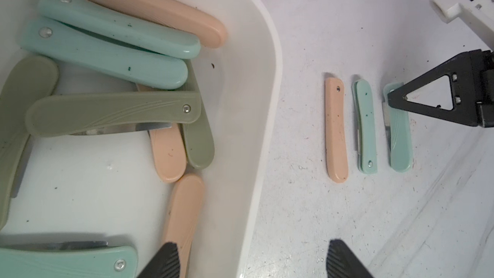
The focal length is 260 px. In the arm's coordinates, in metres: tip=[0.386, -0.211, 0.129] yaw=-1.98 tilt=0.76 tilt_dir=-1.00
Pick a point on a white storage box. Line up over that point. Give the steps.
White storage box: pixel (265, 98)
Going straight down, the gripper lands at: (179, 201)
Error right in the image ≈ 0.042 m
Error up in the image ≈ 0.064 m
Image right, in the arm's axes = (cos(yaw), sin(yaw)) = (cos(-1.98), sin(-1.98)) = (-0.398, -0.917)
Image up, in the arm's axes = (-sin(yaw), cos(yaw)) = (0.917, -0.398)
Move = error right × image right + error up × image up = 0.042 × (-0.398, -0.917) + 0.064 × (0.917, -0.398) = (0.042, -0.064) m
Target = tip + move = (0.386, -0.211) + (0.042, -0.064) = (0.428, -0.275) m
Distance to move = √(0.042² + (-0.064)²) = 0.077 m
Lined up before moving (within 0.02 m)? 0.077 ≥ 0.02, so no
